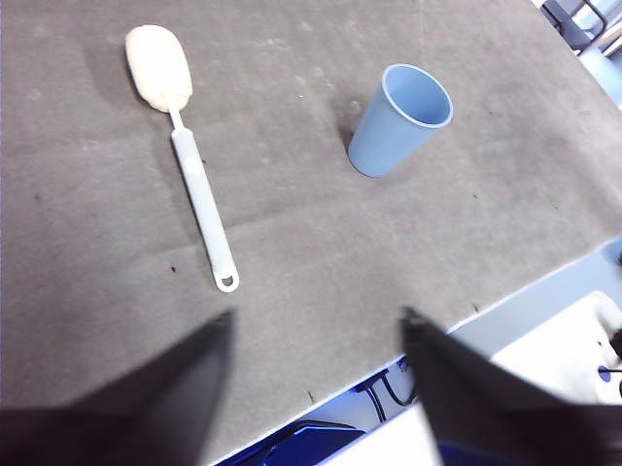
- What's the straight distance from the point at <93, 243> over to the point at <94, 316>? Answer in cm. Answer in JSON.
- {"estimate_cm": 6.3}
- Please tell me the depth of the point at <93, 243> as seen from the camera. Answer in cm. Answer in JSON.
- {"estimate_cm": 36.3}
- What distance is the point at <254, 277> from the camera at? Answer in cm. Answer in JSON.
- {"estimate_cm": 40.4}
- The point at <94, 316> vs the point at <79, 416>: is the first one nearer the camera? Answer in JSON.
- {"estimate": false}
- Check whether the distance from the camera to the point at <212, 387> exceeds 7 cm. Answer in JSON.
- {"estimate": true}
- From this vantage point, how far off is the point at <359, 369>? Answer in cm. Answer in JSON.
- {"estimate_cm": 40.3}
